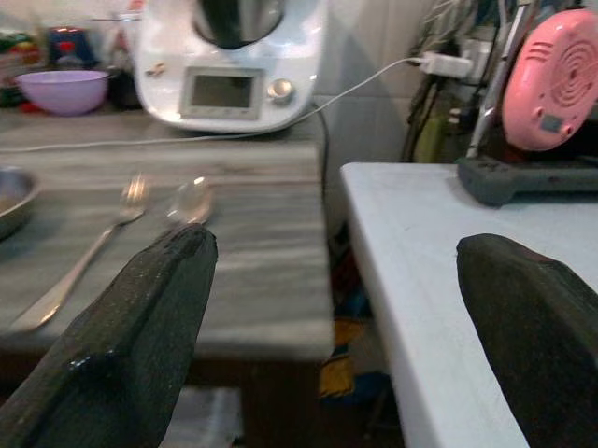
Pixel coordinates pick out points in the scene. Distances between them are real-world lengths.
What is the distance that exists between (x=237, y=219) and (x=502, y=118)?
1.116 ft

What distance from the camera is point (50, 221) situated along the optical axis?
352mm

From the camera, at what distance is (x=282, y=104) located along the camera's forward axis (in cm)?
57.6

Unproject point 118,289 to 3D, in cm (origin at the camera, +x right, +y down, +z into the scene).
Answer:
(-3.2, 1.2, 6.7)

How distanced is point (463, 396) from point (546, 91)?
0.38 meters

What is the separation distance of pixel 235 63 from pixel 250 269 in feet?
1.36

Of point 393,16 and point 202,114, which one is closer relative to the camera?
point 202,114

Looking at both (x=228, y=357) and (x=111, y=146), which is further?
(x=111, y=146)

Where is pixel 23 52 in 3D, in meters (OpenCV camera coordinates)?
(-0.534, -0.324, 0.741)

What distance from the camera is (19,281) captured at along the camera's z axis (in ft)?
0.91

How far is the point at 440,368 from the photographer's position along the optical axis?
22.1cm

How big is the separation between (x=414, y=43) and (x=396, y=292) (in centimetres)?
57.7

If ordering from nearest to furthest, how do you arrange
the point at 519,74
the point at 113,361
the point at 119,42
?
the point at 113,361 → the point at 519,74 → the point at 119,42

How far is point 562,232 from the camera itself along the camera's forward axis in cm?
36.7

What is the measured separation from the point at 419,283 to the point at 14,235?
34.2 cm

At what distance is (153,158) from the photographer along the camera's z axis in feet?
1.71

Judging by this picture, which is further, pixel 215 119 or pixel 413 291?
pixel 215 119

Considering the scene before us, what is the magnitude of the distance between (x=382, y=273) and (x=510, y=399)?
22.6cm

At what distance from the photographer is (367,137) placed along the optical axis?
90.0 cm

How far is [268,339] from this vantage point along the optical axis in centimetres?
23.8

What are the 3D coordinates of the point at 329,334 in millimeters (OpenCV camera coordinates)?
(19, 73, 242)

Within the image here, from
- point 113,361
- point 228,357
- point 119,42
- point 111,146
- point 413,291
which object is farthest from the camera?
point 119,42

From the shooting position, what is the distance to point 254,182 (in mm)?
451
